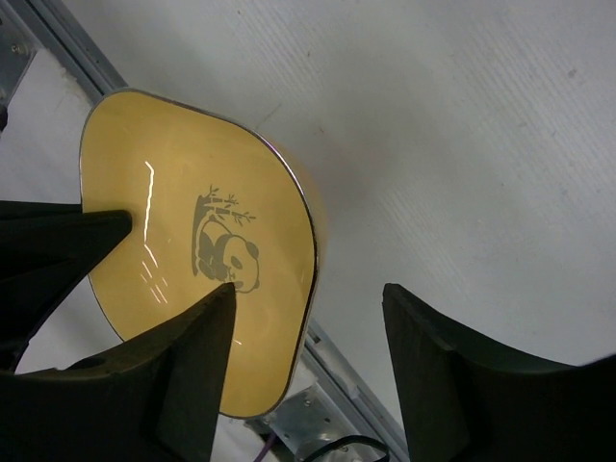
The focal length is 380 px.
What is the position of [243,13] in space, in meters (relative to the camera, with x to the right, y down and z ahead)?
(-0.051, -0.163, 0.279)

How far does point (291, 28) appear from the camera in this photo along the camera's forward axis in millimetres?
272

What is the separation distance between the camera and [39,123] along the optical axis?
1.231 ft

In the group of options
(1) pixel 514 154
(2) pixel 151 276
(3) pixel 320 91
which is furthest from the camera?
(3) pixel 320 91

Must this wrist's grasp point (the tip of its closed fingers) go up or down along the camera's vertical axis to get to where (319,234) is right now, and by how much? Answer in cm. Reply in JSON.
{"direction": "up", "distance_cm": 2.3}

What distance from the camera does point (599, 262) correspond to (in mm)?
264

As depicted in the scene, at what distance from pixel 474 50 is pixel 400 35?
49mm

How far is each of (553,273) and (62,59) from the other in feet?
1.477

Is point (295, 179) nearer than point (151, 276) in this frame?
Yes

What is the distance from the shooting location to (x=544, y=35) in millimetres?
229

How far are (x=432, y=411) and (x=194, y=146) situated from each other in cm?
15.3

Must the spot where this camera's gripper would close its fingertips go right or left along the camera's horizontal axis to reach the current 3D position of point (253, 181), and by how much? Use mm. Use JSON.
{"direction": "left", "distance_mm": 25}

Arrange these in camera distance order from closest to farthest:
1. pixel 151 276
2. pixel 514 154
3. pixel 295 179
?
pixel 295 179 < pixel 151 276 < pixel 514 154

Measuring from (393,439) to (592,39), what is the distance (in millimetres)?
367

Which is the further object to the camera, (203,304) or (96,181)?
(96,181)

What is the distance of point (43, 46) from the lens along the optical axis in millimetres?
340

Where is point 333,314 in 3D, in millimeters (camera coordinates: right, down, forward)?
(19, 74, 348)

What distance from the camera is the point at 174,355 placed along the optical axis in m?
0.084

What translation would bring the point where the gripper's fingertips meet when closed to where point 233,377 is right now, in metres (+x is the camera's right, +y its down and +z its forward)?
(-0.038, 0.050, 0.043)

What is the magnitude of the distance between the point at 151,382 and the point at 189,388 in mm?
23

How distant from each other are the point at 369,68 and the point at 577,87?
0.431 ft

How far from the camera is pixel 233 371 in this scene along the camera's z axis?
0.634 ft

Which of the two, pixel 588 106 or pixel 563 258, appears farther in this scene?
pixel 563 258

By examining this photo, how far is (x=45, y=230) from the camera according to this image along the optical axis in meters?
0.181

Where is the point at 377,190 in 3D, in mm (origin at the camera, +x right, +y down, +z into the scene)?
(51, -34, 295)

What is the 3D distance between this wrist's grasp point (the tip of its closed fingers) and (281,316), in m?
0.043

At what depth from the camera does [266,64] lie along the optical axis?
0.287m
